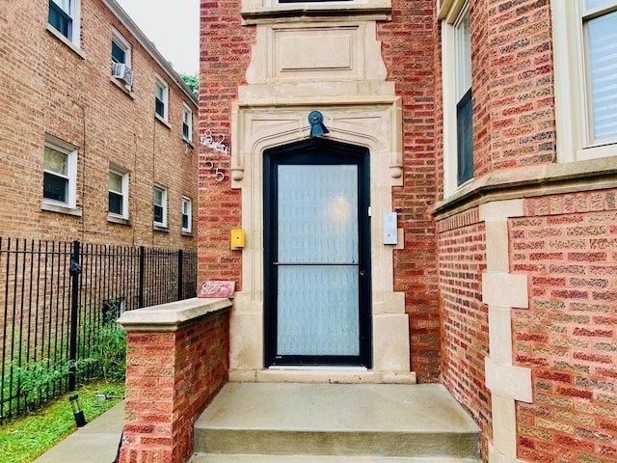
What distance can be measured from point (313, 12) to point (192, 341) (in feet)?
12.1

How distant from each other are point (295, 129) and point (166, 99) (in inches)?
317

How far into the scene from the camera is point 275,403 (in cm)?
347

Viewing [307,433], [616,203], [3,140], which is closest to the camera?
[616,203]

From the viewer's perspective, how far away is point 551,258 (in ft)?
8.10

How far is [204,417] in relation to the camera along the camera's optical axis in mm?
3188

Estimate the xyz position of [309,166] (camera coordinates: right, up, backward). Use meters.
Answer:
(0.02, 0.75, -4.36)

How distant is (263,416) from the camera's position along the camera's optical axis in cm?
321

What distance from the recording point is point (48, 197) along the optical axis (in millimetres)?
6414

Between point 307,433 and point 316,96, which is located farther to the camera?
point 316,96

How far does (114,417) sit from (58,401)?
48.4 inches

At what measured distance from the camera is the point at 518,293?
8.48ft

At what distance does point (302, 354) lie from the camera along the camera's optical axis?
13.9 feet

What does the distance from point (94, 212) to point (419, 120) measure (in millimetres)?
6273

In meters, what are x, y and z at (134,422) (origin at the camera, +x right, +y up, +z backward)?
(-1.27, -1.39, -2.77)

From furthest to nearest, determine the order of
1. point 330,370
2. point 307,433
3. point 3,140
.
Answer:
point 3,140 > point 330,370 > point 307,433

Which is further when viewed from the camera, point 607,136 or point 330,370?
point 330,370

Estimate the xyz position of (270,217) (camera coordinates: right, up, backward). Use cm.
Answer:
(-43, 16, -432)

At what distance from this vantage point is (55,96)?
6465 mm

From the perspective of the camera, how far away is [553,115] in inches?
101

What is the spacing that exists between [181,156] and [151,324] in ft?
31.4

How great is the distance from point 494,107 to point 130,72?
8.31 meters
